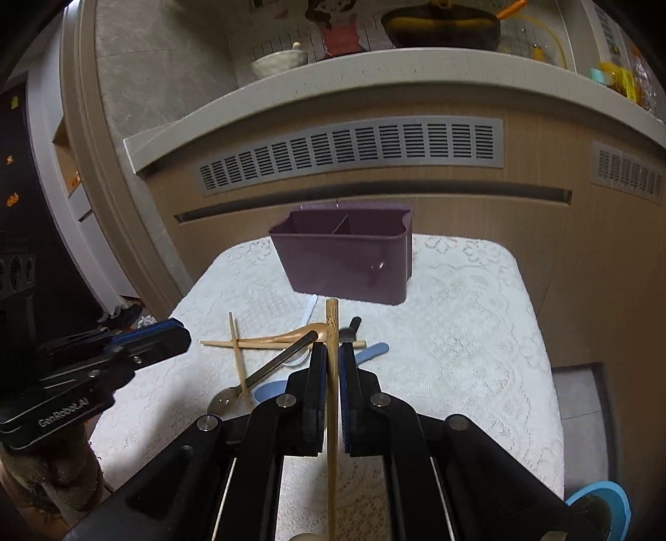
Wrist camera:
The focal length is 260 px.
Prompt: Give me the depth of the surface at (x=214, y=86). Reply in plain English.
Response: The surface at (x=214, y=86) lies at roughly 648 mm from the camera.

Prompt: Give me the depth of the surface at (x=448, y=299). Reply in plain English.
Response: The surface at (x=448, y=299) lies at roughly 310 mm from the camera.

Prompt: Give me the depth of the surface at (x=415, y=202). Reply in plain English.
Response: The surface at (x=415, y=202) lies at roughly 388 mm from the camera.

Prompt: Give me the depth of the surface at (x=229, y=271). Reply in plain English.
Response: The surface at (x=229, y=271) lies at roughly 477 mm from the camera.

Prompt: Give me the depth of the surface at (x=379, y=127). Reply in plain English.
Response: The surface at (x=379, y=127) lies at roughly 326 mm from the camera.

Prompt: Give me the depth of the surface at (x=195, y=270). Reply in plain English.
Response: The surface at (x=195, y=270) lies at roughly 662 mm from the camera.

